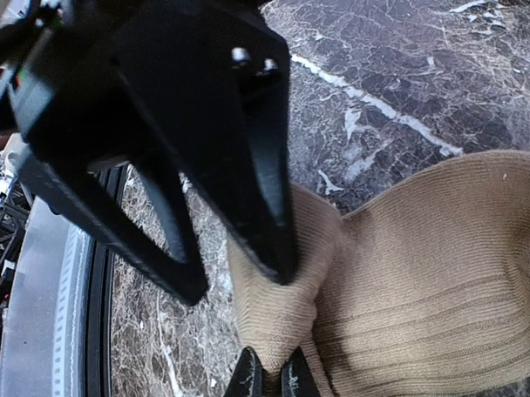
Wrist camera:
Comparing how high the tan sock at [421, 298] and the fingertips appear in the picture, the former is higher.
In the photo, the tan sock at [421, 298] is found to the right of the gripper.
